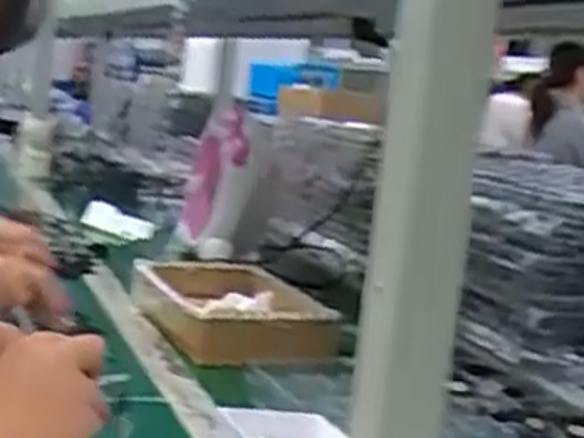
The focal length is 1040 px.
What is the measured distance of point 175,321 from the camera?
1225mm

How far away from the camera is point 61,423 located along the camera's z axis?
2.132 feet

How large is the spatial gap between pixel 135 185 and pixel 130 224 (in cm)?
71.9

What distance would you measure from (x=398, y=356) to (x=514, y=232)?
2.357 ft

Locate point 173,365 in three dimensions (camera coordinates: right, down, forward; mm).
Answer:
(-130, 160, 1134)

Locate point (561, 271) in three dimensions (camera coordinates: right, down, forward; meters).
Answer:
(0.295, 0.057, 1.144)

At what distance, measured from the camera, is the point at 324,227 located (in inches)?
70.20

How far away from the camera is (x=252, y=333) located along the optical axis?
1172mm

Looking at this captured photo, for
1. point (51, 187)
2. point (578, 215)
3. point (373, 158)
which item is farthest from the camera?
point (51, 187)

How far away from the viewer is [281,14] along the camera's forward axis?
2171 millimetres

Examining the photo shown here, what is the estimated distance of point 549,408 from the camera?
104.2 centimetres

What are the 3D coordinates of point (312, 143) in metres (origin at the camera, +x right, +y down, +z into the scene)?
(0.042, -0.153, 2.114)

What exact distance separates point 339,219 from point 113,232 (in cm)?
66.2

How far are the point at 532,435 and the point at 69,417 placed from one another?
491 mm

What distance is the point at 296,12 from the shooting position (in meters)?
2.034

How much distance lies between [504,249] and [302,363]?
285 millimetres

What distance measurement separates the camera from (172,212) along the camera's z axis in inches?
101.56

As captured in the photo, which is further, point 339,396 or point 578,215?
point 578,215

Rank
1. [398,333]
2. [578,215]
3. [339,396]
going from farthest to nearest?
[578,215], [339,396], [398,333]

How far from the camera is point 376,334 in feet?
1.873

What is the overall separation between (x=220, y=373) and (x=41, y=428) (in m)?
0.490

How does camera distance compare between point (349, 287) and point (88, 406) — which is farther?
point (349, 287)

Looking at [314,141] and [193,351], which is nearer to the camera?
[193,351]
